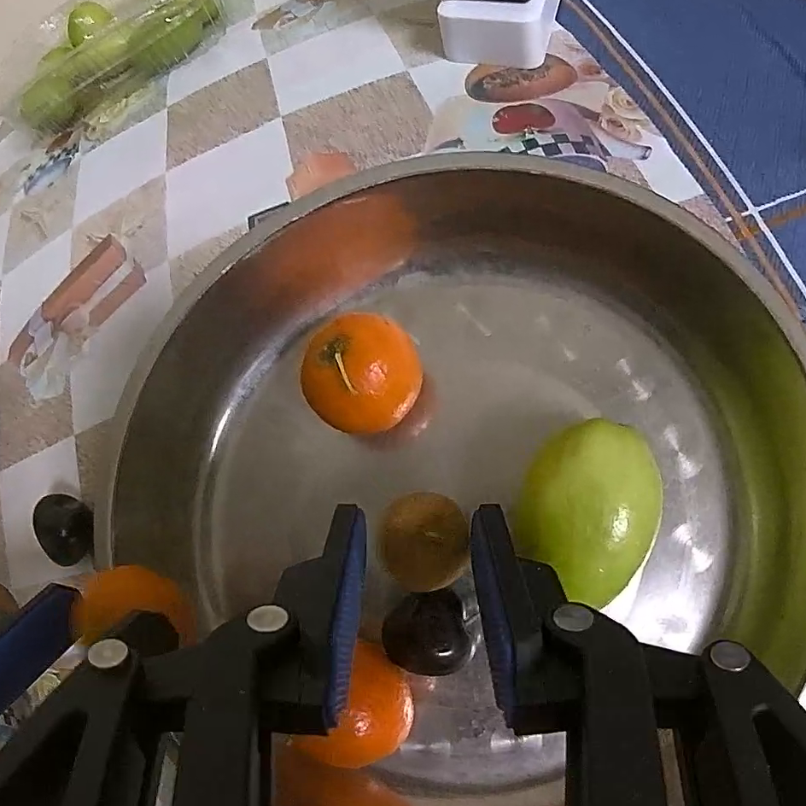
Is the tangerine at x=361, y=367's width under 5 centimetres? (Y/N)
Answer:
Y
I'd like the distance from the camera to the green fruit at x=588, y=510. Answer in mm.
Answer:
Around 119 millimetres.
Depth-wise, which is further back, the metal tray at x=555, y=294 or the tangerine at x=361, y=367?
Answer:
It's the metal tray.
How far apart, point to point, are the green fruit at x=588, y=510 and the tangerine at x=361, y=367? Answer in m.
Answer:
About 0.073 metres, straight-line.
